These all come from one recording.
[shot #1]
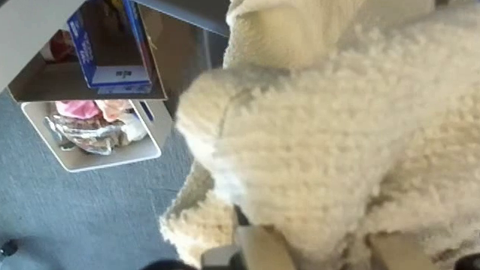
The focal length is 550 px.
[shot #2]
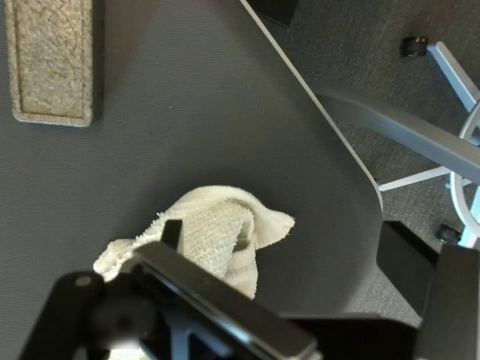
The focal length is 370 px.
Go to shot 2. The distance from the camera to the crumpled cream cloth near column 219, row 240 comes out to 26.9 centimeters.
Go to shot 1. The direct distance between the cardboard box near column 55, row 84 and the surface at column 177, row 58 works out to 34.9 centimeters.
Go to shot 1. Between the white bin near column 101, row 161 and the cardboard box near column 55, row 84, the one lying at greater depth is the white bin.
